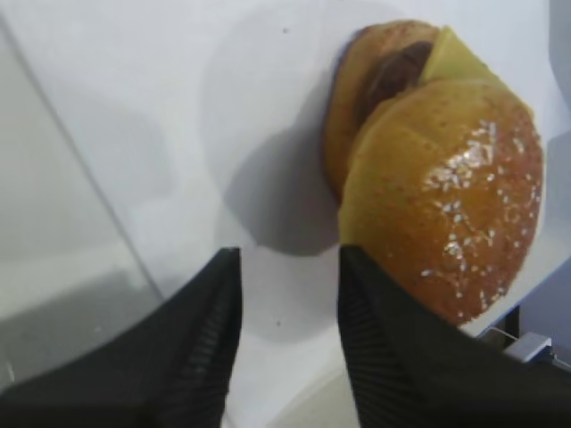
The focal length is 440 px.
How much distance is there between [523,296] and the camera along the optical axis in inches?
10.74

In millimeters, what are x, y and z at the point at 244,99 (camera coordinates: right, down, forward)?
(-14, -33, 152)

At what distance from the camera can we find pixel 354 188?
5.20 inches

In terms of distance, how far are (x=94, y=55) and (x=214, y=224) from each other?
64 millimetres

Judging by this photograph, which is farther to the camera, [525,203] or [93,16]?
[525,203]

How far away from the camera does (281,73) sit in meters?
0.161

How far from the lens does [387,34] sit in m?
0.168

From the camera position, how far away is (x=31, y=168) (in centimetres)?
11.5

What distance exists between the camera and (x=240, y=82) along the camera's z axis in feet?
0.493

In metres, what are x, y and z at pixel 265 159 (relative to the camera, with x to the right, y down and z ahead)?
(-0.008, -0.013, 0.161)

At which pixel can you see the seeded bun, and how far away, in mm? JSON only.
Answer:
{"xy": [456, 187], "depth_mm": 126}

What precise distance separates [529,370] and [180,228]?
0.355 ft

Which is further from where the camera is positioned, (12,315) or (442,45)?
(442,45)

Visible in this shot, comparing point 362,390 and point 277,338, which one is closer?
point 362,390

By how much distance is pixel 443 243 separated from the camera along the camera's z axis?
128 mm

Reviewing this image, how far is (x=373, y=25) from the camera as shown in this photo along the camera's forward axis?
183 millimetres

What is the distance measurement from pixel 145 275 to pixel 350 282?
69mm

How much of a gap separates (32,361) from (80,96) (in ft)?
0.243
